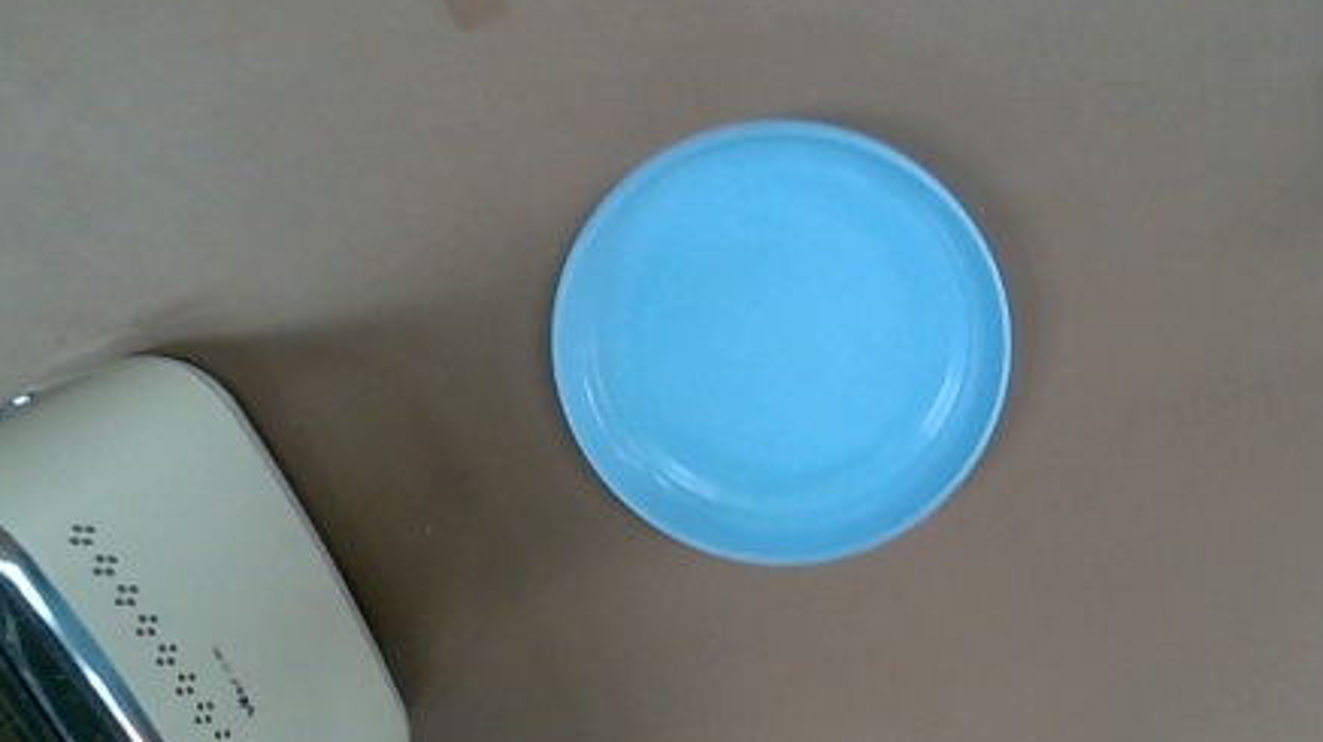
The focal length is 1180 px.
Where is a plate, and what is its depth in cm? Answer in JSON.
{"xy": [785, 310], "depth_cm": 52.0}
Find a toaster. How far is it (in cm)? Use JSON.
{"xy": [65, 643], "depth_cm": 38.9}
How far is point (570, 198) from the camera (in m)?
0.517
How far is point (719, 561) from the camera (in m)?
0.569
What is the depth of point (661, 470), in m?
0.541
